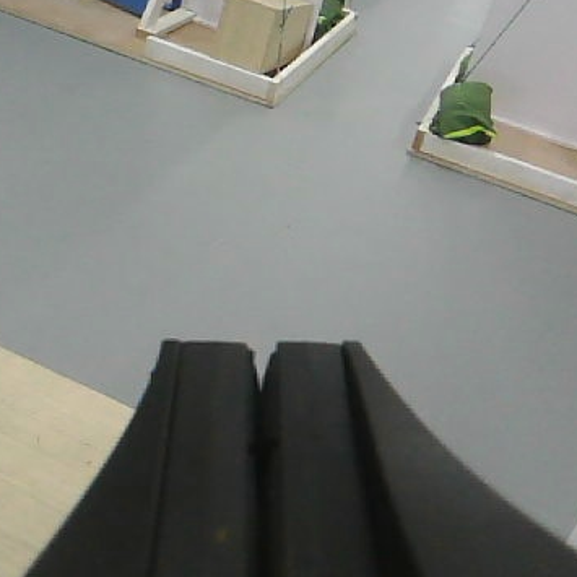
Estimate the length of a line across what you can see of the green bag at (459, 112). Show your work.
Actual size ≈ 18.3 cm
Edge pixels: (438, 112), (490, 112)
Size in pixels = 490 - 438 = 52 px
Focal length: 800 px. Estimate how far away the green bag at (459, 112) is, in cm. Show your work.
Depth = focal length * actual size / size in pixels = 800 * 18.3 / 52 = 281.5 cm
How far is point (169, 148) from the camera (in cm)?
246.3
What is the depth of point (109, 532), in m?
0.074
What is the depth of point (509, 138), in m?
3.093
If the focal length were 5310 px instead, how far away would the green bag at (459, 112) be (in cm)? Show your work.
Depth = focal length * actual size / size in pixels = 5310 * 18.3 / 52 = 1868.7 cm
